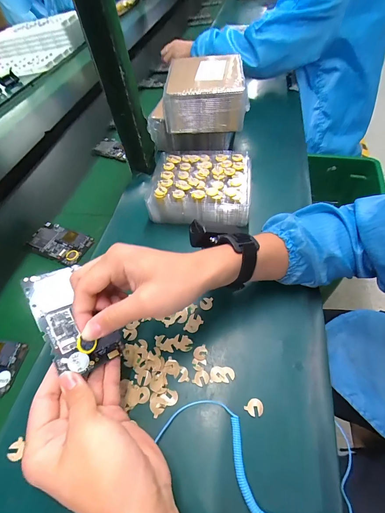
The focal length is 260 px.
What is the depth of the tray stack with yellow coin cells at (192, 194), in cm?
46.7
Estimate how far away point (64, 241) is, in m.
0.462
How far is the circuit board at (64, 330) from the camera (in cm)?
28.0
